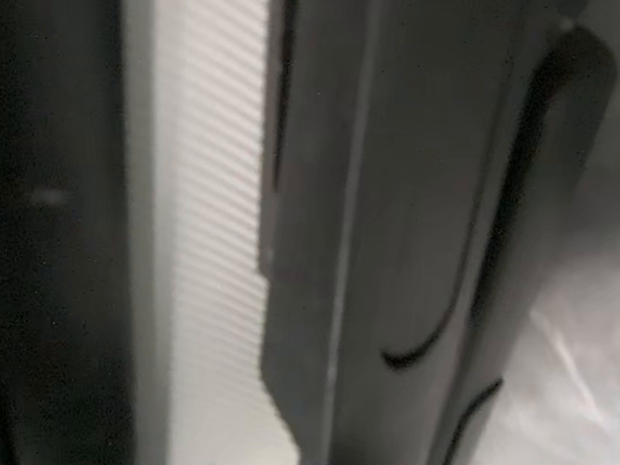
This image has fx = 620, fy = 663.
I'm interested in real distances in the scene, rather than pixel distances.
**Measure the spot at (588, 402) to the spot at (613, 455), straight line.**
10 mm

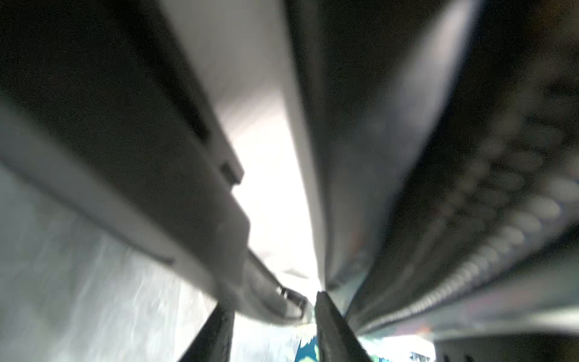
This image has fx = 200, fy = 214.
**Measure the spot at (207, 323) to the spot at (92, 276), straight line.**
56 mm

